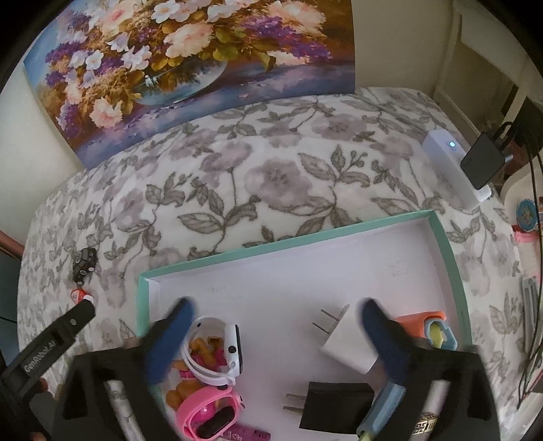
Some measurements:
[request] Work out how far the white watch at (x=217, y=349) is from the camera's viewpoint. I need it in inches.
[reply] Estimated at 5.9 in.
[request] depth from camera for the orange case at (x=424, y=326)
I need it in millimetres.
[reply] It's 90 mm away.
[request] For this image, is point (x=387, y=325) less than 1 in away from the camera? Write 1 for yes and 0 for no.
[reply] 0
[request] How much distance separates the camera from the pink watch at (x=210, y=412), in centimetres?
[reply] Close to 11.7 cm.
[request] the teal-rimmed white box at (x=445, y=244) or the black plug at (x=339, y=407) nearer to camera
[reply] The black plug, it seems.
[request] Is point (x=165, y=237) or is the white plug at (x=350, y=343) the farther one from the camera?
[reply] Point (x=165, y=237) is more distant.
